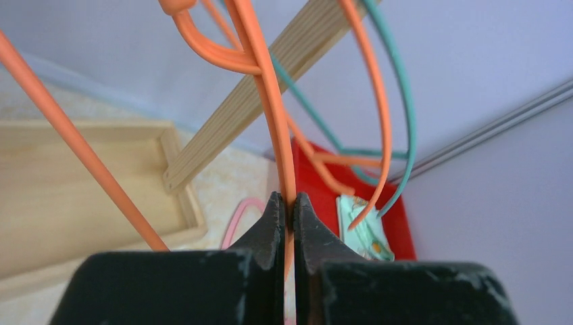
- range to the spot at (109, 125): 19.6 inches
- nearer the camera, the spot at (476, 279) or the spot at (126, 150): the spot at (476, 279)
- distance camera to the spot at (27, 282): 13.7 inches
